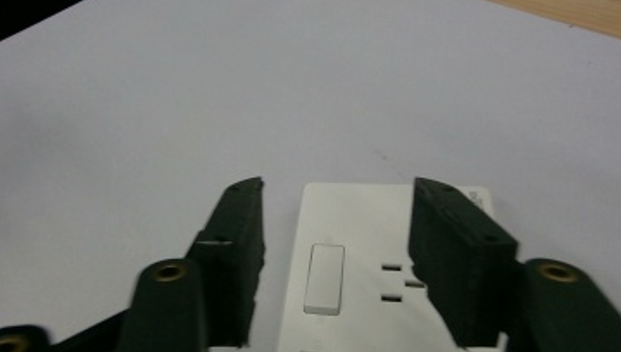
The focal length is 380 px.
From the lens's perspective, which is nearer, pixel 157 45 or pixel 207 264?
pixel 207 264

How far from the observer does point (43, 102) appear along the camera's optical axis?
293mm

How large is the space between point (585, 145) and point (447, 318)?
177mm

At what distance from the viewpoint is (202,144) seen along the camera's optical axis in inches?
9.50

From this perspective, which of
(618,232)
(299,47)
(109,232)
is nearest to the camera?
(618,232)

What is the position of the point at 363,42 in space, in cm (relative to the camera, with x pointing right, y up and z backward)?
(4.0, 10.1, -28.6)

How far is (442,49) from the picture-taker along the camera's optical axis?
0.269 m

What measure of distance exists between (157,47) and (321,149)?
0.192m

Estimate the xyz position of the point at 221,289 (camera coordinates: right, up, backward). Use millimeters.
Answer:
(-17, -22, -72)

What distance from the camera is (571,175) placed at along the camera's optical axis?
0.193 metres

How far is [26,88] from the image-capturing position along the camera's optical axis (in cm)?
30.7

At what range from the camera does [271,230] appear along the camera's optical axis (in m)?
0.195

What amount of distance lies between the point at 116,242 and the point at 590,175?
0.253m

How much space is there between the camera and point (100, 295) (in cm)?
18.5

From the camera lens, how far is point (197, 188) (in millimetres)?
219

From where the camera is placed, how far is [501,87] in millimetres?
238

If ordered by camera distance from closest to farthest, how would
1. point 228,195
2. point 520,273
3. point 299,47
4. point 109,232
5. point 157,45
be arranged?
point 520,273, point 228,195, point 109,232, point 299,47, point 157,45

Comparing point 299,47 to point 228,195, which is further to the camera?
point 299,47

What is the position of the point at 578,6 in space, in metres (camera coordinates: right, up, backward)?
(0.218, 0.138, -0.308)

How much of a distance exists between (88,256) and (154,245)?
0.037 m

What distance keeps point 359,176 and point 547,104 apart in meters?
0.122

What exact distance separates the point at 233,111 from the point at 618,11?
30.9 cm

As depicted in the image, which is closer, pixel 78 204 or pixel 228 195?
pixel 228 195
